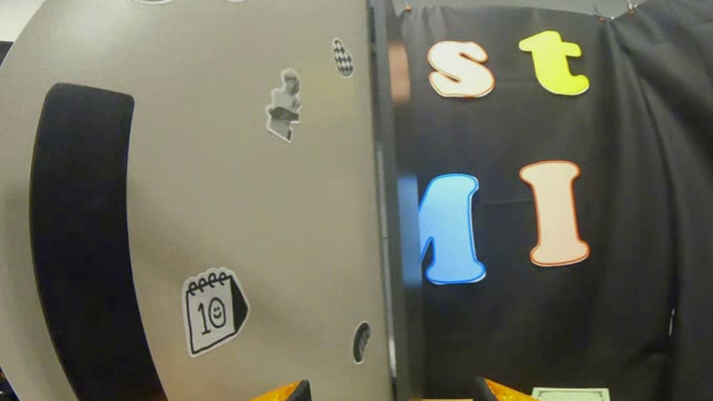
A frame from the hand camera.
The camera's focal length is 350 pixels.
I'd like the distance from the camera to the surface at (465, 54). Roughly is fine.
87 centimetres
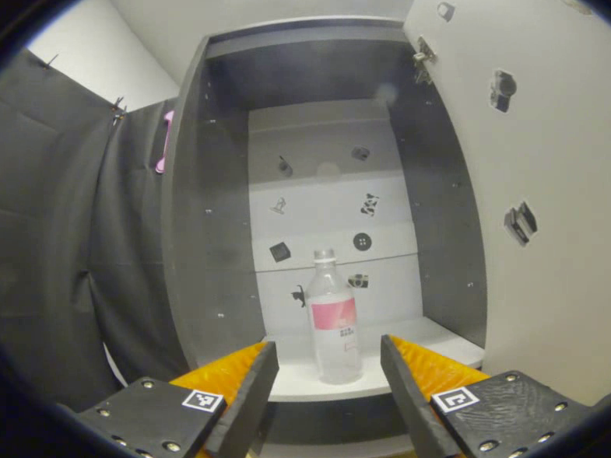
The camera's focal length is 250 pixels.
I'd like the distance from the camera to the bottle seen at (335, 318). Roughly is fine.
28 centimetres
